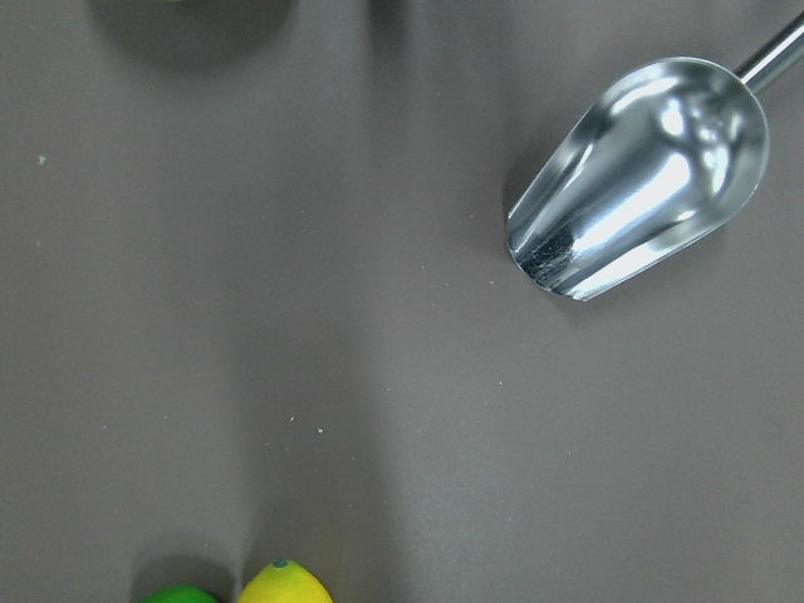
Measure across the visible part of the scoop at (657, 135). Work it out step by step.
Actual size ≈ 10.1 cm
Endpoints: (623, 76), (713, 232)
Apparent size = sqrt((713 - 623)^2 + (232 - 76)^2) = 180 px
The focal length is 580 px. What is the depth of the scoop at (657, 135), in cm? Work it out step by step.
Depth = focal length * actual size / apparent size = 580 * 10.1 / 180 = 32.5 cm
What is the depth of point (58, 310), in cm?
37.2
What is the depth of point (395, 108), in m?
0.355
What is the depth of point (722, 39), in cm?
34.3
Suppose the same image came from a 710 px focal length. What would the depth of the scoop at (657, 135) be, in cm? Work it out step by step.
Depth = focal length * actual size / apparent size = 710 * 10.1 / 180 = 39.8 cm
